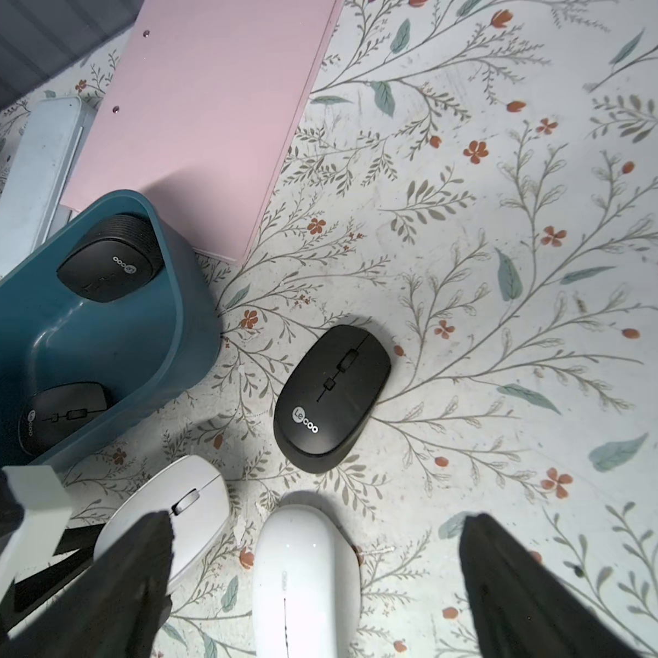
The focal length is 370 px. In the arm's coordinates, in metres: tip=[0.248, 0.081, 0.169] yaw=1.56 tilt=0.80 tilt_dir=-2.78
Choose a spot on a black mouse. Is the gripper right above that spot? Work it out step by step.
Black mouse: at (331, 396)
Where the gripper would land: (408, 471)
Gap right in the image: about -0.042 m
Gap up in the image: about 0.044 m
Image right, in the arm's axes = (cos(yaw), sin(yaw)) = (cos(1.56), sin(1.56)) = (0.011, 1.000)
Image up, in the arm's axes = (-sin(yaw), cos(yaw)) = (-1.000, 0.011)
Move = gap right * image right + gap up * image up = -0.042 * (0.011, 1.000) + 0.044 * (-1.000, 0.011) = (-0.044, -0.042) m
New position = tip + move = (0.248, 0.081) + (-0.044, -0.042) = (0.204, 0.039) m
Distance to move = sqrt((-0.044)^2 + (-0.042)^2) = 0.061 m
Lined up (within 0.02 m)? 0.061 >= 0.02, so no
